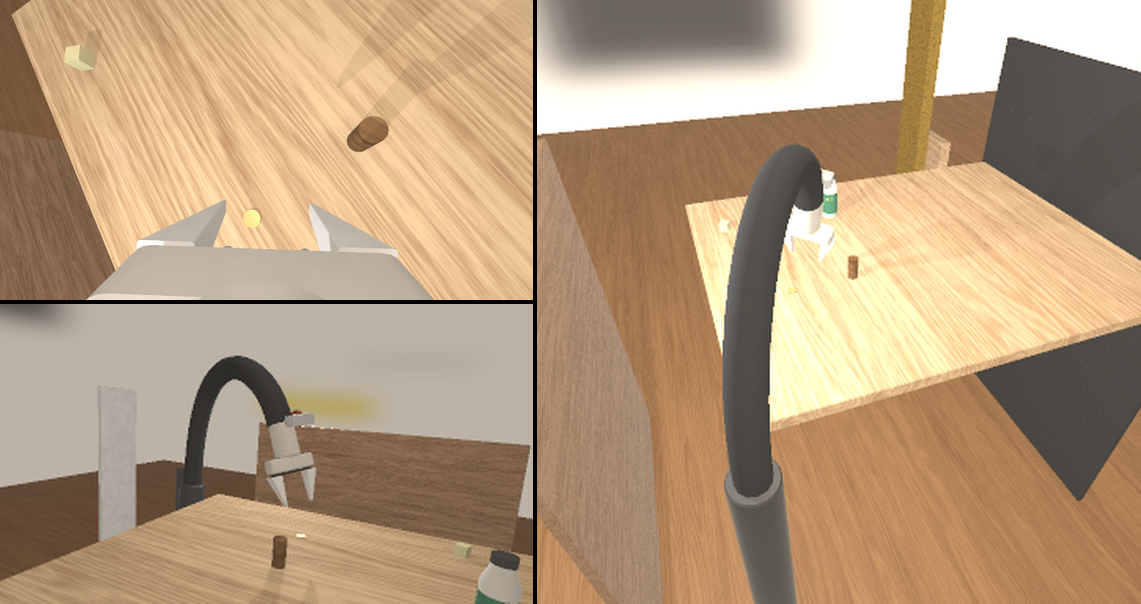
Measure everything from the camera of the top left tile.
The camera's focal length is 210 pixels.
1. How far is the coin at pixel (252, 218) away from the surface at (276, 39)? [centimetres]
24.5 centimetres
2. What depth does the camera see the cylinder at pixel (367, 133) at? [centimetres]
20.3 centimetres
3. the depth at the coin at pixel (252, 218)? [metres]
0.260 metres
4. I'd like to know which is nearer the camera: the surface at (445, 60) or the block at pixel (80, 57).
the surface at (445, 60)
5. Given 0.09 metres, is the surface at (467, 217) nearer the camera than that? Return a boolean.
false
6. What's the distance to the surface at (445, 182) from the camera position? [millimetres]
235 millimetres
